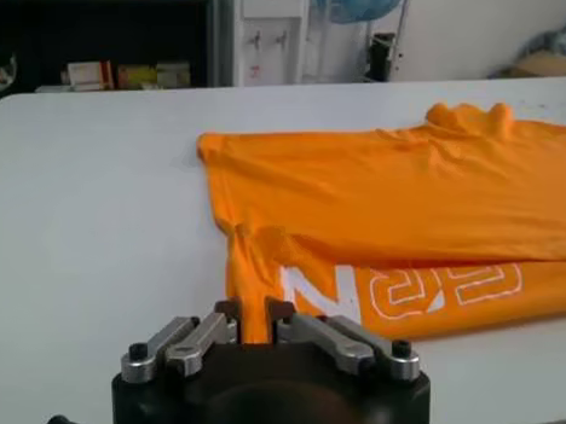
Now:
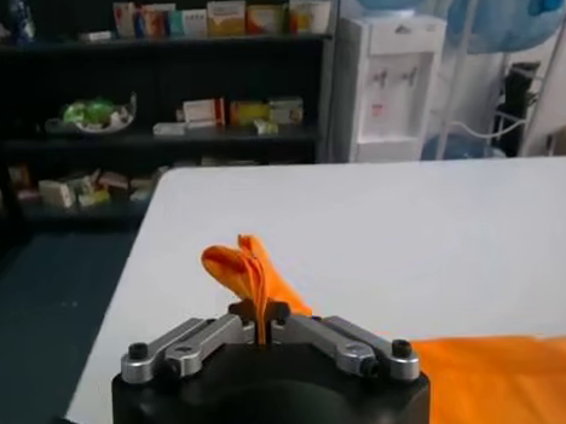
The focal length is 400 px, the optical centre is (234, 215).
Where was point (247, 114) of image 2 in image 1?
[134, 77]
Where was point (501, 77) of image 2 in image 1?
[366, 48]
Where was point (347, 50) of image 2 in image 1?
[224, 13]
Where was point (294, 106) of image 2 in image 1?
[181, 70]
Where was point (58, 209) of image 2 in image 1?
out of view
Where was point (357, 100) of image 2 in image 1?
[235, 62]
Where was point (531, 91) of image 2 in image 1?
[389, 58]
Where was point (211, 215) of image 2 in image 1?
[40, 125]
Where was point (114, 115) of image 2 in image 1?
out of view
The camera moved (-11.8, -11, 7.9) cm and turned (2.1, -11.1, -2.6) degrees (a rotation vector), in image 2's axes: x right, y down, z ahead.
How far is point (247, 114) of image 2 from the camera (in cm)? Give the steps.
Same point in image 1: (134, 77)
Lens distortion: small
With the camera's turn undone = (134, 77) rotated by (-2.1, 11.1, 2.6) degrees = (220, 94)
Shift in x = 220 − 247 = -27 px
Pixels from centre = 220 − 234 = -14 px
Depth = (focal length × move right − pixels from centre × move ahead) / shift = (400 × (-11.8) − (-14) × 7.9) / (-27) = (-4720 − (-110.6)) / (-27) = -4609.4 / (-27) = 170.7 cm
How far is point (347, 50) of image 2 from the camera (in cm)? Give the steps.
Same point in image 1: (224, 13)
Lens distortion: small
With the camera's turn undone = (224, 13) rotated by (-2.1, 11.1, 2.6) degrees = (311, 30)
Shift in x = 311 − 347 = -36 px
Pixels from centre = 311 − 234 = 77 px
Depth = (focal length × move right − pixels from centre × move ahead) / shift = (400 × (-11.8) − 77 × 7.9) / (-36) = (-4720 − 608.3) / (-36) = -5328.3 / (-36) = 148.0 cm
